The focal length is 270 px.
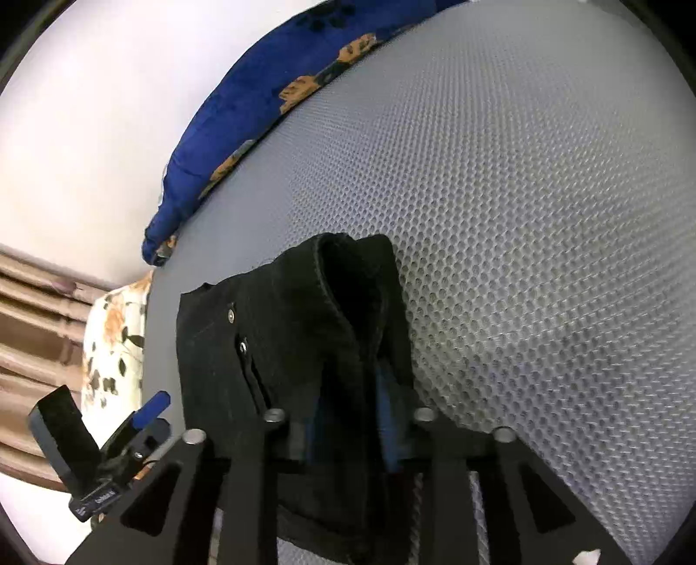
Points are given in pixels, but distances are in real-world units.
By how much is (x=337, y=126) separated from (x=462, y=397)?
25.6 cm

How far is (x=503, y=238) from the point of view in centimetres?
11.7

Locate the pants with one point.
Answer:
[339,304]

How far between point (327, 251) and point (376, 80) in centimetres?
23.0

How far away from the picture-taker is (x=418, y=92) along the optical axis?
6.89 inches

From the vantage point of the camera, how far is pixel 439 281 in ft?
0.45

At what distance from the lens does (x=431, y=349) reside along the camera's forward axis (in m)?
0.13

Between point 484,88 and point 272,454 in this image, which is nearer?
point 272,454

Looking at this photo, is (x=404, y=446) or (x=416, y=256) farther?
(x=416, y=256)

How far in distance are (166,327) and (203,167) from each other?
0.31 m

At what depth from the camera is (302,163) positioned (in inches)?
9.89

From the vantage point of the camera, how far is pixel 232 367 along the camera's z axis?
0.17 m

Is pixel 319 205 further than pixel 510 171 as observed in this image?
Yes

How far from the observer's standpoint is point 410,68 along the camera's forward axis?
18.8 cm

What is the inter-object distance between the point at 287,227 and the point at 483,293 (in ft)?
0.58

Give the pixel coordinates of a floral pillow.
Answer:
(113, 339)

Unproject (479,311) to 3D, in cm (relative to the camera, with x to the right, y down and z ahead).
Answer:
(6.5, 0.8, 12.0)

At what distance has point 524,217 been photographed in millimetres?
111

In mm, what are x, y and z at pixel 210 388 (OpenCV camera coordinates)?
(-115, 81, 199)
